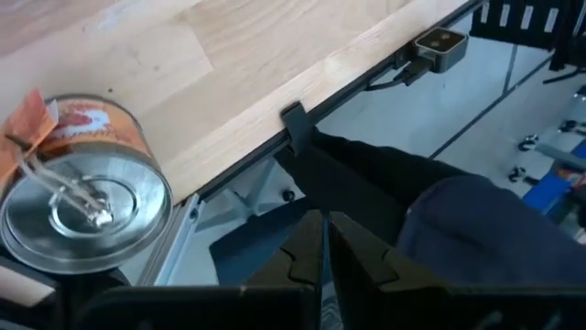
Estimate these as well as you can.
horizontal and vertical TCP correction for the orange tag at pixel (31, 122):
Left by 5 inches, then up by 1 inch.
